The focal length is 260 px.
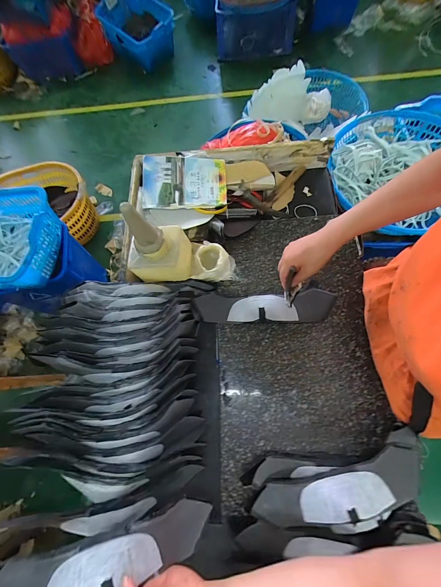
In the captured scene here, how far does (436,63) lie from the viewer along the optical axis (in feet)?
4.840

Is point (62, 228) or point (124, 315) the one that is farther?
point (62, 228)

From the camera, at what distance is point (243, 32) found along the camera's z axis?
56.36 inches

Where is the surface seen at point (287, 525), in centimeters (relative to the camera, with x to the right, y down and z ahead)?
(11.4, 39.6, 44.9)

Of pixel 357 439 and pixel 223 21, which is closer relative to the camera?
pixel 357 439

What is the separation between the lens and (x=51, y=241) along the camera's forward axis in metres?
1.004

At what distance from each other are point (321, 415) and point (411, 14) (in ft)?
6.937

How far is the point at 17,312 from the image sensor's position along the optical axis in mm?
1401

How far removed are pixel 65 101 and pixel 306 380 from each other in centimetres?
258.7

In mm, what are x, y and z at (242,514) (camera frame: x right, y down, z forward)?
(40, 403, 481)

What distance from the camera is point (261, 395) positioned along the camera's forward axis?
0.548 metres

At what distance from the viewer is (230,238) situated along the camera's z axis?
664mm

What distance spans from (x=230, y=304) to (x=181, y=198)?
292 millimetres

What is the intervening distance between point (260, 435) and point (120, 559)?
283 millimetres

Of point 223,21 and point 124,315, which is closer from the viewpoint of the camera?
point 124,315

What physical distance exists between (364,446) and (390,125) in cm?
104.0

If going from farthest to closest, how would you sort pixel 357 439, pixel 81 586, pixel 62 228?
pixel 62 228
pixel 357 439
pixel 81 586

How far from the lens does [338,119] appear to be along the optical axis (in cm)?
113.9

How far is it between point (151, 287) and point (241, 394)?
0.990 ft

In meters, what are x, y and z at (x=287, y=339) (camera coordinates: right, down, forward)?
(0.148, 0.102, 0.580)

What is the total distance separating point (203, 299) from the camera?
61.6 centimetres

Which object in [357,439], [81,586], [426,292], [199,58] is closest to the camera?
[426,292]

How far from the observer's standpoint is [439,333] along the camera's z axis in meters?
0.222
